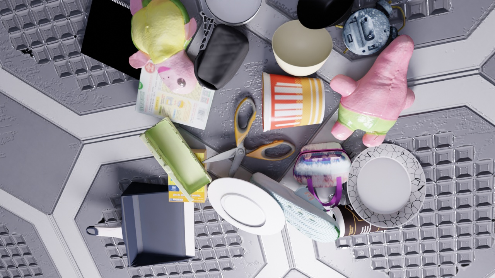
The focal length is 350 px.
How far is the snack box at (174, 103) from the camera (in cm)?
81.2
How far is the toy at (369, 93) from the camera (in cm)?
72.0
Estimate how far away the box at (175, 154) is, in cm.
81.6
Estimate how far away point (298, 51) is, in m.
0.685
